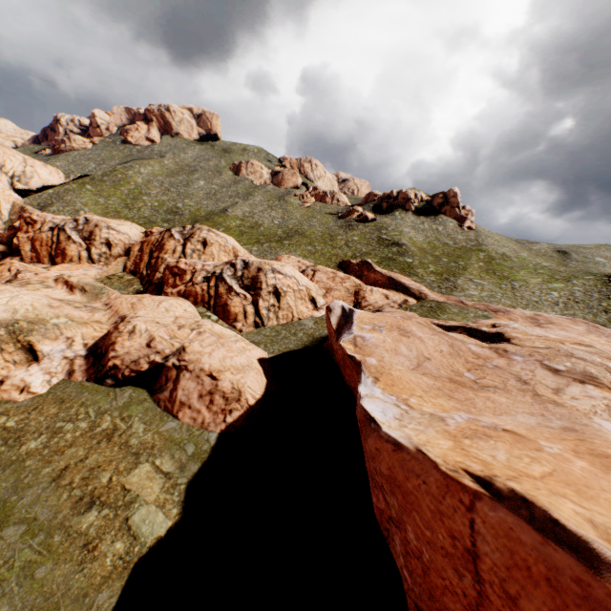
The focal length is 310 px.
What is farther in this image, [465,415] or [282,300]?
[282,300]

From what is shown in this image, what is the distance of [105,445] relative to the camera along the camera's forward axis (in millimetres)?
18484

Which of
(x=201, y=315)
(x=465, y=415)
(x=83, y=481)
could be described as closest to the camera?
(x=465, y=415)

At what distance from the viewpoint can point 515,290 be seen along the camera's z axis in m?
42.7

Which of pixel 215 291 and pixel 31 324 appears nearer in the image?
pixel 31 324

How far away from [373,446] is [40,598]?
14.4 meters

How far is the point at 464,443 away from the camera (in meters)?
9.88

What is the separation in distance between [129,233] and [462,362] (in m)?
50.9

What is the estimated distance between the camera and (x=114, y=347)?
23.3 meters

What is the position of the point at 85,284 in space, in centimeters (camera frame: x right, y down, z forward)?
(-2528, -247, 3509)

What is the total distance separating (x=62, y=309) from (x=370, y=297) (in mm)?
31573

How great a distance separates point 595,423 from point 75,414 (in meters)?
28.4

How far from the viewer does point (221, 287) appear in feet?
109

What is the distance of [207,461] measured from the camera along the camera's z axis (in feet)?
58.1

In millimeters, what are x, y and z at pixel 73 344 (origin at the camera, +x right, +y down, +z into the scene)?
(-18590, 3105, 24531)

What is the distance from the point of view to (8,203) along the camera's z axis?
58688mm

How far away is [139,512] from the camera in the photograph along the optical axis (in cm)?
1501

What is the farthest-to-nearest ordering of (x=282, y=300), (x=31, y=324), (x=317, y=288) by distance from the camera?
(x=317, y=288)
(x=282, y=300)
(x=31, y=324)

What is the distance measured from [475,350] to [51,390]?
29.5m

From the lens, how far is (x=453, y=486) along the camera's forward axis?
7.86 metres

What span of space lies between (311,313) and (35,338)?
24696 mm

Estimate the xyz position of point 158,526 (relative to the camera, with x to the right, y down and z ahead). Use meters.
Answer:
(-6.92, 10.44, 14.43)

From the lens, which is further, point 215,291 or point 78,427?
point 215,291
